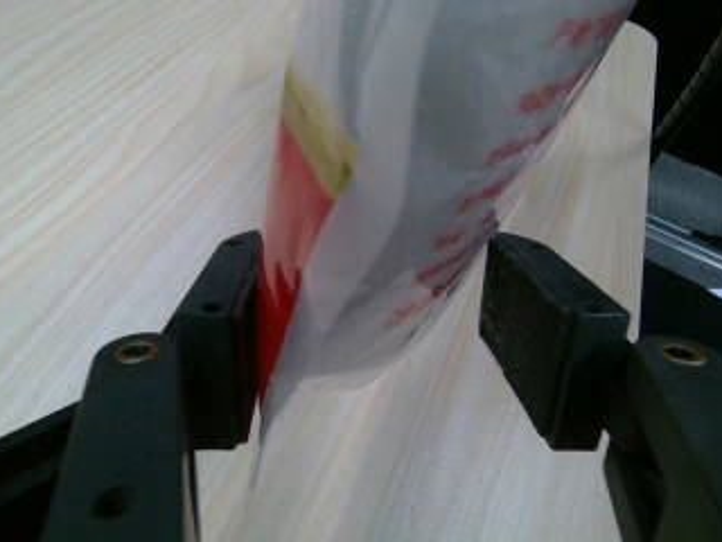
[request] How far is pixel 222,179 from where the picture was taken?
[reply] 24.1cm.
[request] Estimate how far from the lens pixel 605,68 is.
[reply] 38.0cm.
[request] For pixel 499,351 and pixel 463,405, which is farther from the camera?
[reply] Pixel 463,405.
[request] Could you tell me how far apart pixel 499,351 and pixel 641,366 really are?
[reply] 3.7cm.
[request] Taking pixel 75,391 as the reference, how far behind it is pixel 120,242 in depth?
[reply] 3.9cm.
